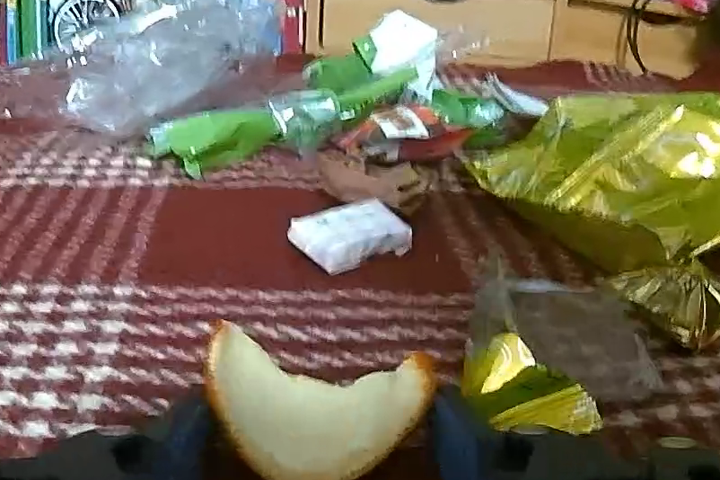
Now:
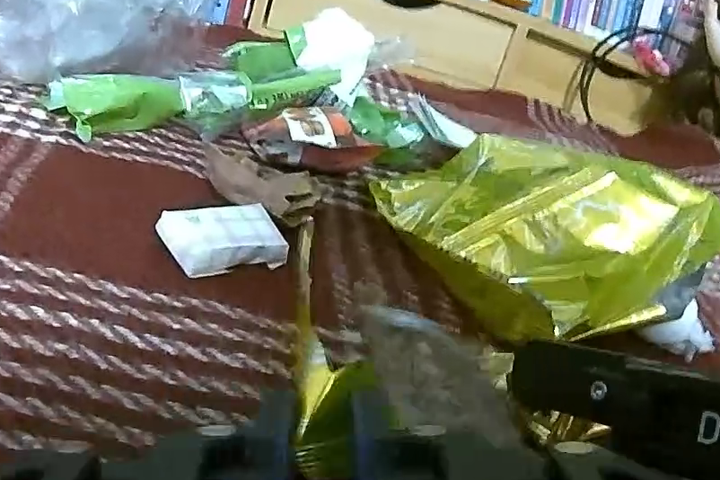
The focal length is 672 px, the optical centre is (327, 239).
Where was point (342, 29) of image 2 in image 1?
[407, 29]
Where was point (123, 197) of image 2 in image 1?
[249, 218]
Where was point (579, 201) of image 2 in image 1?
[658, 139]
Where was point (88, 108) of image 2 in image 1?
[193, 147]
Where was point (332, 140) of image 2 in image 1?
[424, 131]
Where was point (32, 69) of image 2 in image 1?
[128, 123]
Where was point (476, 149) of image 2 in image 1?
[553, 114]
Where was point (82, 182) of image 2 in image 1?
[206, 213]
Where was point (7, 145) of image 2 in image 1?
[125, 194]
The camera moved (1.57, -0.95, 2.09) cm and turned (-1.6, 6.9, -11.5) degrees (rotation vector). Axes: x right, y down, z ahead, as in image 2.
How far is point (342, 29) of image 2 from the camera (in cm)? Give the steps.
Same point in image 1: (407, 29)
Lens distortion: too large to triangulate
Depth ≈ 33.3 cm
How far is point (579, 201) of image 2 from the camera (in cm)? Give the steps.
Same point in image 1: (658, 139)
Lens distortion: too large to triangulate
Depth ≈ 26.9 cm
